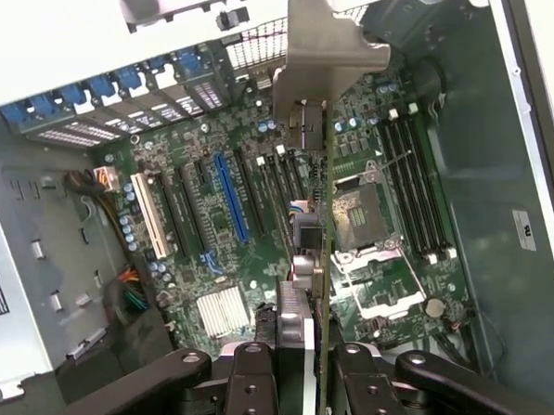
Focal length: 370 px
<question>So is the gpu at (322, 58) further from the camera than 1.5 inches, would you say?</question>
<answer>yes</answer>
<question>distance from camera to the surface at (336, 393)? A rough figure will do. Spell it out.</question>
<answer>four inches</answer>
<question>Of the two, the surface at (5, 156) and the surface at (472, 385), which is closest to the camera?</question>
<answer>the surface at (472, 385)</answer>
<question>Depth of the surface at (338, 184) minus depth of the surface at (516, 213)? A rough figure will do. Spell it out.</question>
<answer>four inches</answer>
<question>How far does the camera sit from the surface at (45, 234)? A rough figure will do. Spell it out.</question>
<answer>ten inches</answer>
<question>Quick one: depth of the surface at (106, 408)? A rough figure will do. Spell it out.</question>
<answer>three inches</answer>
